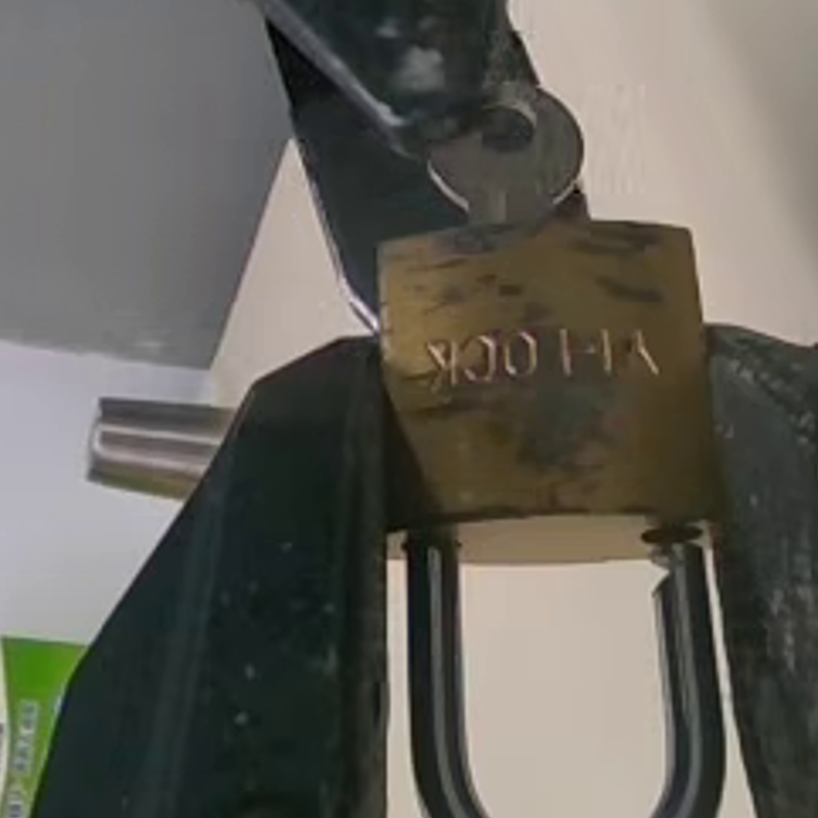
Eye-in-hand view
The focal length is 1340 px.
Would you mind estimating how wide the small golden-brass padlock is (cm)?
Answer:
2.2 cm
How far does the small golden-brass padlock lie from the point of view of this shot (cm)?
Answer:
9.4 cm
